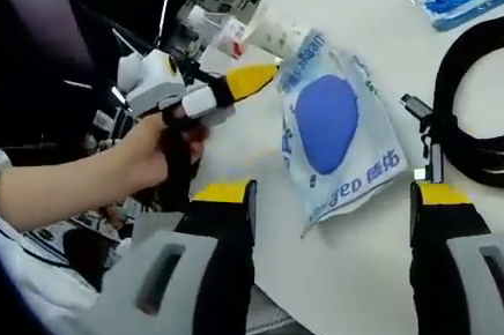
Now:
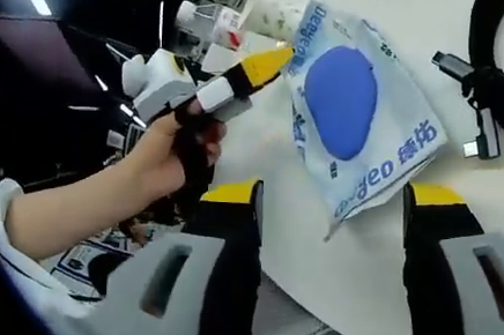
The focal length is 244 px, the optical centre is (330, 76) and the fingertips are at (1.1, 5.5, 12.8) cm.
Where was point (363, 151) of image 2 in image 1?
[339, 168]
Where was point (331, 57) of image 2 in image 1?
[322, 83]
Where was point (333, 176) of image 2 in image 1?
[311, 185]
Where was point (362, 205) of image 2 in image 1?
[333, 212]
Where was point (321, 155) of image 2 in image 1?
[304, 167]
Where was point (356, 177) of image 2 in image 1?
[331, 188]
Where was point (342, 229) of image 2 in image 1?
[314, 230]
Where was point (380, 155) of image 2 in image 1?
[353, 173]
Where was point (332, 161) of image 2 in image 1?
[312, 173]
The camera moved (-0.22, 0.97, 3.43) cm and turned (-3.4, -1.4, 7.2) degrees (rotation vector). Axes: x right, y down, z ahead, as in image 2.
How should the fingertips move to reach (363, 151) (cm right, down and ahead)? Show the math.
Match in image 1: (339, 168)
Lens distortion: small
With the camera's turn undone = (339, 168) rotated by (3.4, 1.4, -7.2) degrees = (355, 150)
Shift in x = 355 - 363 = -8 px, too small to triangulate
Estimated depth ≈ 16.3 cm
Right of the camera ≈ 2.3 cm
Down from the camera ≈ 5.3 cm
From the fingertips = (right, down, depth) - fingertips = (2.3, 5.3, 16.3) - (1.1, 5.5, 12.8) = (1.2, -0.2, 3.5) cm
Is that point where the fingertips would close? no
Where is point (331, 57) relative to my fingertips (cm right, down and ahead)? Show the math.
Match in image 1: (322, 83)
Lens distortion: small
With the camera's turn undone = (322, 83) rotated by (3.4, 1.4, -7.2) degrees = (328, 69)
Shift in y = 69 - 57 = 12 px
Pixels from centre = 69 - 76 = -7 px
Depth = (focal length × move down - pixels from centre × move ahead) / shift = (244 × 0.97 - (-7) × 3.43) / 12 = (236.68 - (-24.01)) / 12 = 260.69 / 12 = 21.7 cm
Right of the camera = (x - centre x) × depth / focal length = (331 - 330) × 21.7 / 244 = 0.1 cm
Down from the camera = (y - centre y) × depth / focal length = (57 - 76) × 21.7 / 244 = -1.7 cm
From the fingertips = (right, down, depth) - fingertips = (0.1, -1.7, 21.7) - (1.1, 5.5, 12.8) = (-1.0, -7.2, 8.9) cm
Is that point where the fingertips would close? no
